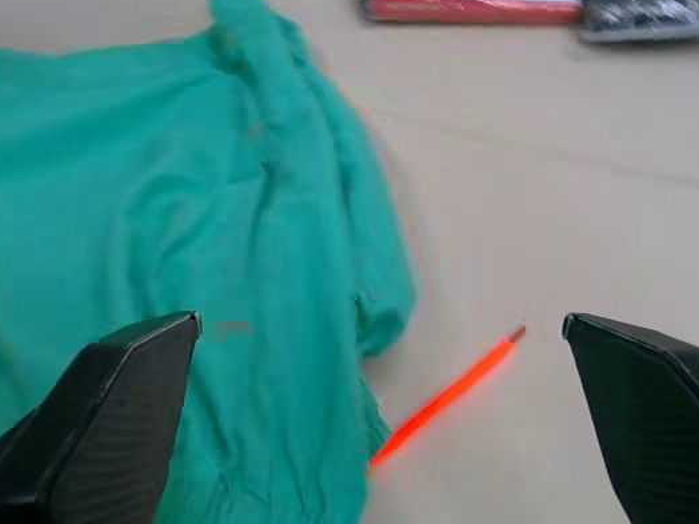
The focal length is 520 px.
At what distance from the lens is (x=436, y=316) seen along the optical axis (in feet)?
0.711

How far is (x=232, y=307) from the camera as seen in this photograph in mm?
219

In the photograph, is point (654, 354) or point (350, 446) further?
point (350, 446)

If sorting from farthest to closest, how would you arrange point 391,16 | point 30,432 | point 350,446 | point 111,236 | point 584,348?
1. point 391,16
2. point 111,236
3. point 350,446
4. point 584,348
5. point 30,432

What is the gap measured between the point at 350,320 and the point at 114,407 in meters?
0.146

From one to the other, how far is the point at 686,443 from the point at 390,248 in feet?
0.571

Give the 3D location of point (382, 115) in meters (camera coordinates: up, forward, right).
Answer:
(0.089, 0.317, 0.020)

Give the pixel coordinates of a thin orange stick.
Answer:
[448, 396]

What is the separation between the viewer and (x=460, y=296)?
223mm

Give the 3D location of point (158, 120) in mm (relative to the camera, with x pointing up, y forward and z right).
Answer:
(84, 309, -114)

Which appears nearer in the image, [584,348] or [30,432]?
[30,432]

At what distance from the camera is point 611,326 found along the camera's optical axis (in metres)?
0.090

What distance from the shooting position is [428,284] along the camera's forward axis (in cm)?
22.6

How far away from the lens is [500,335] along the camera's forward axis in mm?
211

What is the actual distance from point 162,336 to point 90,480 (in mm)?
28

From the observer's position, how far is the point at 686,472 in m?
0.066

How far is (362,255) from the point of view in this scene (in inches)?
9.09

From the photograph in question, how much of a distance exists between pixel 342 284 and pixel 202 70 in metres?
0.202
